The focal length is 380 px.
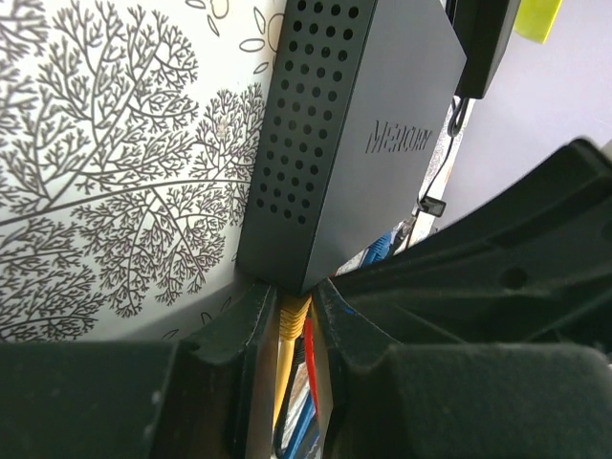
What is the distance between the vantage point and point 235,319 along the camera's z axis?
92 millimetres

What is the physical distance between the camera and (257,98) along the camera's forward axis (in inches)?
4.04

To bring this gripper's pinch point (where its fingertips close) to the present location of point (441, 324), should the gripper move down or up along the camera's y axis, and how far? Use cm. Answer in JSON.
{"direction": "down", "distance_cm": 2.1}

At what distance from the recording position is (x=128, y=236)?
81mm

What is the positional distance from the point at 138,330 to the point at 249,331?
0.103 ft

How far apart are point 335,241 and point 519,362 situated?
100 millimetres

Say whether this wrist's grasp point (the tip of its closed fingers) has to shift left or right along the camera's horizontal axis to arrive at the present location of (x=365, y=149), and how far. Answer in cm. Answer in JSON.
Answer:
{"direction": "right", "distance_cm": 2.4}

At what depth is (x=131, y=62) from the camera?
0.067 metres

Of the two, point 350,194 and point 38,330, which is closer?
point 38,330

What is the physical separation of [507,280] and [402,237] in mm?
269

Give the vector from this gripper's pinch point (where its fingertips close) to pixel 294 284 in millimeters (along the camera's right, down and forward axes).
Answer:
(0, -2, -30)

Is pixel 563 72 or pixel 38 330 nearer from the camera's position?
pixel 38 330

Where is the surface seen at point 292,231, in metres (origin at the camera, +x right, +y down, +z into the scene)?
(-0.002, 0.000, 0.115)

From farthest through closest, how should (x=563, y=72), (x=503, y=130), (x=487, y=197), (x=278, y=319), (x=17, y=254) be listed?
(x=487, y=197) → (x=503, y=130) → (x=563, y=72) → (x=278, y=319) → (x=17, y=254)

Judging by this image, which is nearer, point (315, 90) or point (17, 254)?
point (17, 254)

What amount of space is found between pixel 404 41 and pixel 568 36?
0.538 metres

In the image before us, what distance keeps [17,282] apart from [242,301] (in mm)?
54

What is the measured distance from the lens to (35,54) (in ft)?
0.177

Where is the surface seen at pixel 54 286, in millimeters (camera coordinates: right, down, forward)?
(-46, 10, 70)

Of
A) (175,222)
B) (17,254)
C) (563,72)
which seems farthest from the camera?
(563,72)

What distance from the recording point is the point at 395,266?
0.151 meters

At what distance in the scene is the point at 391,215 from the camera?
7.95 inches

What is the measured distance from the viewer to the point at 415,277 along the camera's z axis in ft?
0.478

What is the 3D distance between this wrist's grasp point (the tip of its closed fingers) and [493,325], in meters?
0.085

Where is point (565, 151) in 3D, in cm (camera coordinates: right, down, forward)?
(10.1, -3.1, 13.9)

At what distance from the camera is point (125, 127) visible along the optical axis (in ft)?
0.233
